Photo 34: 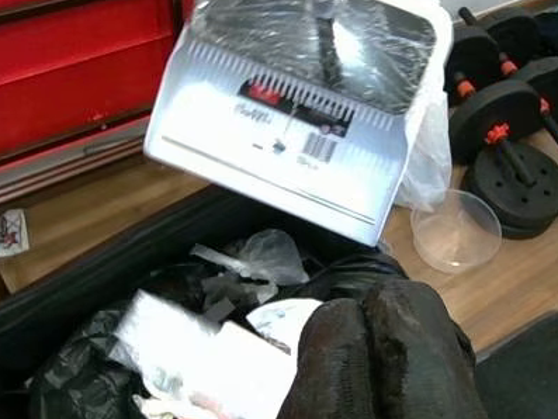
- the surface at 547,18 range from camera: 1.343 metres
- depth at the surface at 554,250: 1.009 metres
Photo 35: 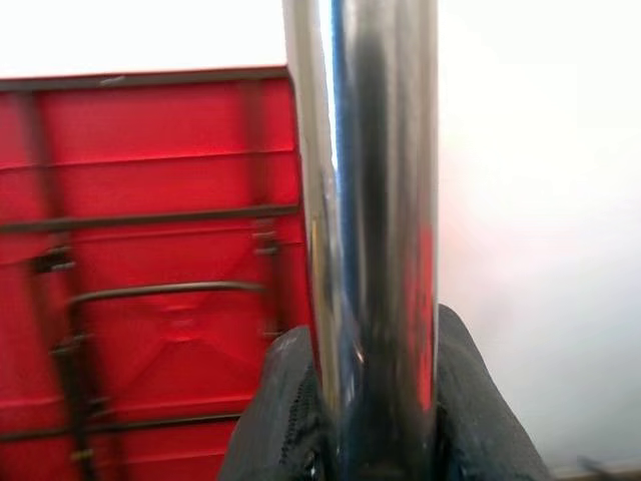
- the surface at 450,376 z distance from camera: 0.064 metres
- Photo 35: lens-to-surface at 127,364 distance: 0.762 metres
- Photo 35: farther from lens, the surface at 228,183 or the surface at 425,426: the surface at 228,183
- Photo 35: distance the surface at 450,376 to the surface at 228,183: 0.639 metres
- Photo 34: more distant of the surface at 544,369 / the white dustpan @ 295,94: the surface at 544,369
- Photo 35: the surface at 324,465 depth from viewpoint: 0.061 metres
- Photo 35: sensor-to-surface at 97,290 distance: 0.706 metres
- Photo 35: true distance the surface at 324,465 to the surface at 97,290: 0.754 metres
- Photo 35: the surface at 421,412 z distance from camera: 0.061 metres
